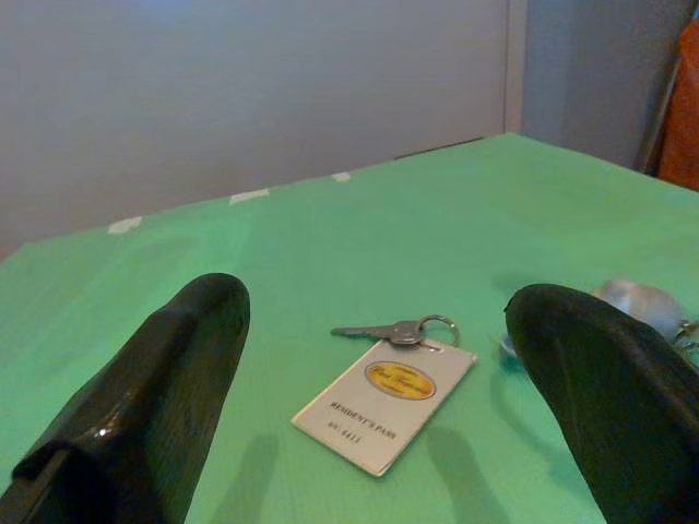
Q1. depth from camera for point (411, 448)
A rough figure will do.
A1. 7 in

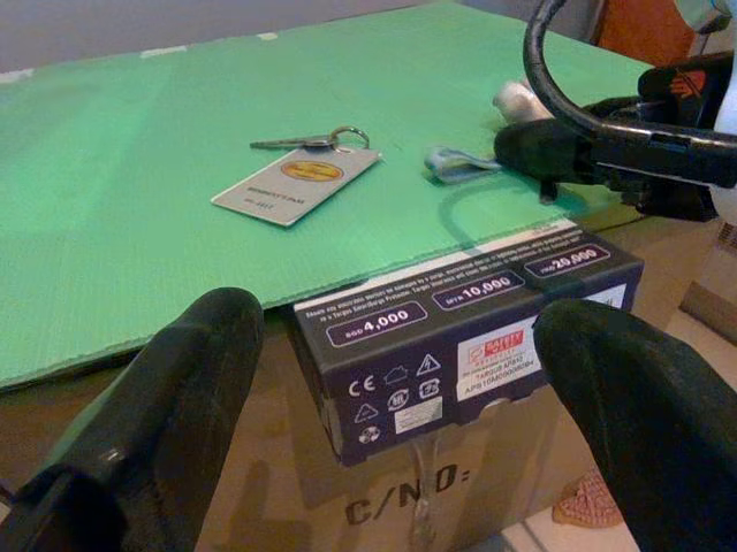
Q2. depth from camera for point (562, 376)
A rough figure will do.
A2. 4 in

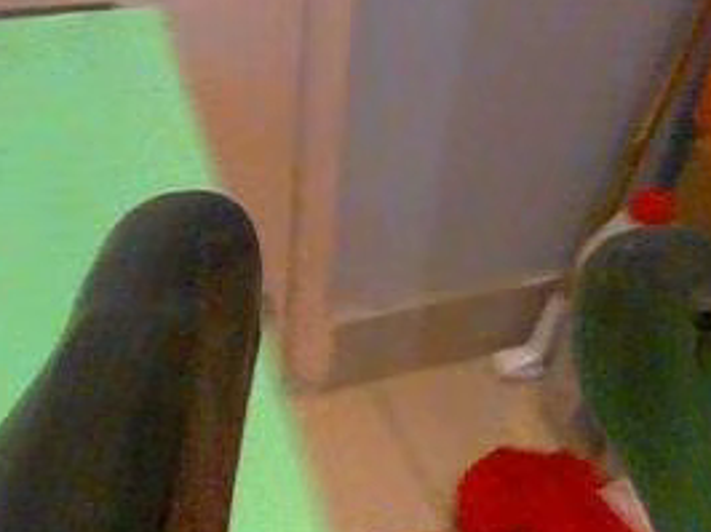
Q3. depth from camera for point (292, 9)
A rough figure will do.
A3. 32 in

